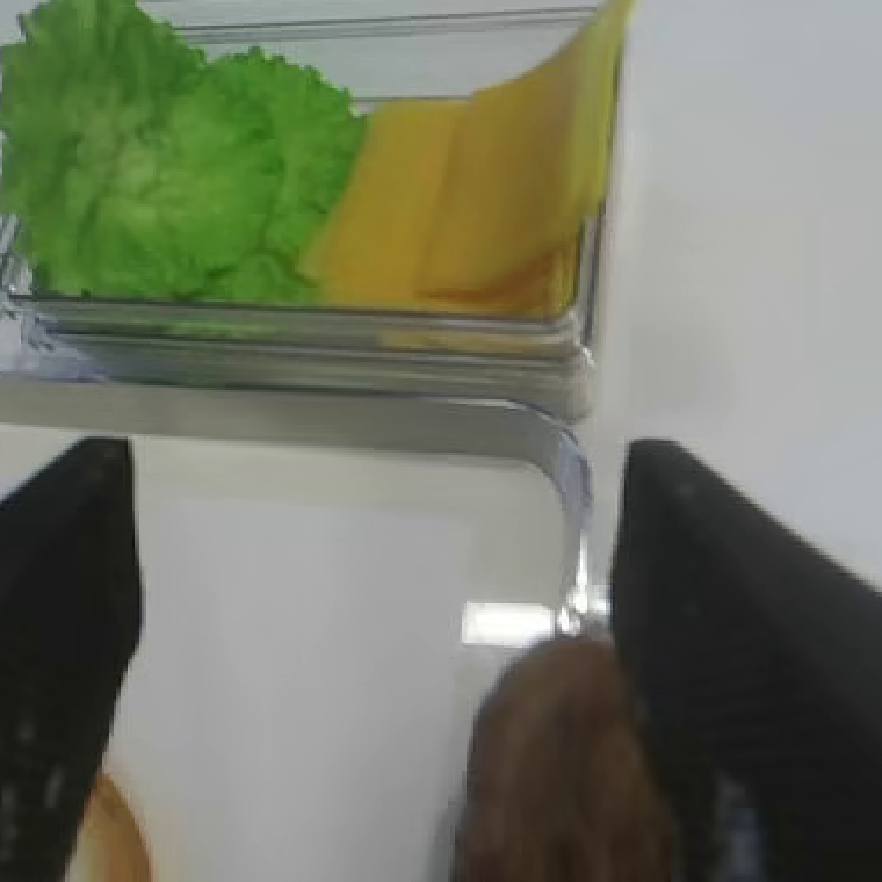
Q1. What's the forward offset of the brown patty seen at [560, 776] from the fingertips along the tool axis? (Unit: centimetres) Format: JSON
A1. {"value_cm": 8.7}

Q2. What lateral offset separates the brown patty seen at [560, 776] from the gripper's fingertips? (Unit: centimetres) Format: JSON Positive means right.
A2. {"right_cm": 4.0}

